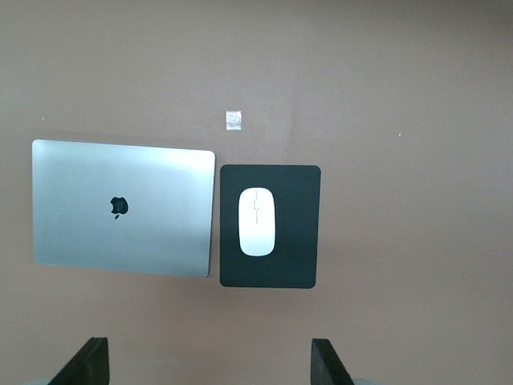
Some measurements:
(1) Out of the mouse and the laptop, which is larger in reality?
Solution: the laptop
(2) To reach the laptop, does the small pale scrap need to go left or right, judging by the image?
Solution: left
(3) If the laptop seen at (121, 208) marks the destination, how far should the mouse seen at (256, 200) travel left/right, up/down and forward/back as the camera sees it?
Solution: 22.3 cm left, 1.3 cm down, 0.6 cm forward
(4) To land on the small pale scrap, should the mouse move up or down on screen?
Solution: up
